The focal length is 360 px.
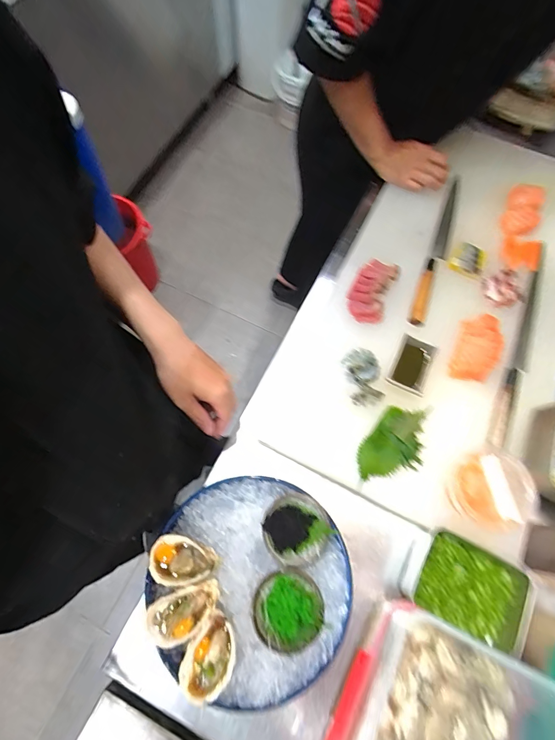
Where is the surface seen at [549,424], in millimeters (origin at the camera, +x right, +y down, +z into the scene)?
(381, 76, 501)

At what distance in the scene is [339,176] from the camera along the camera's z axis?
33.69 inches

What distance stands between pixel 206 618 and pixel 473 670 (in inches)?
11.42

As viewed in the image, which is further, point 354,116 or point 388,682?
point 354,116

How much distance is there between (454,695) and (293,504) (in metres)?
0.245

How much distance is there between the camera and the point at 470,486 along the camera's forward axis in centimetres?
50.0

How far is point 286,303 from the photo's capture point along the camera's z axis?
1.556 m

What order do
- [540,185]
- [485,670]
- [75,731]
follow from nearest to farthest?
[485,670], [540,185], [75,731]

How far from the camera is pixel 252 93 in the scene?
1843mm

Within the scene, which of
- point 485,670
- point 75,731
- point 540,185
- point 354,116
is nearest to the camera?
point 485,670

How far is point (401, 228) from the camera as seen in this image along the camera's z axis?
0.692 meters

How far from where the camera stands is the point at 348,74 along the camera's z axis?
539mm

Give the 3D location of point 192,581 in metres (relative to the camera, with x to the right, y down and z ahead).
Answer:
(-0.099, 0.245, 0.415)

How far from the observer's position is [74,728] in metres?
1.027

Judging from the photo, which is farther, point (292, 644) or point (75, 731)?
point (75, 731)

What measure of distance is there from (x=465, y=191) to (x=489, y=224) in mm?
188

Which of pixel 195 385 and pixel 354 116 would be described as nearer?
pixel 195 385

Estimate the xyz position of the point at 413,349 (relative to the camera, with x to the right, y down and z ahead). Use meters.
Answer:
(0.212, -0.032, 0.557)

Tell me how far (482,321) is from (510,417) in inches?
6.23

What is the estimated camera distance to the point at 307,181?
101.0 cm

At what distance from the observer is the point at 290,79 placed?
1614 mm

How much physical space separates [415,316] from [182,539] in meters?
0.472

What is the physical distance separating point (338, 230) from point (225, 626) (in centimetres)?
96.9
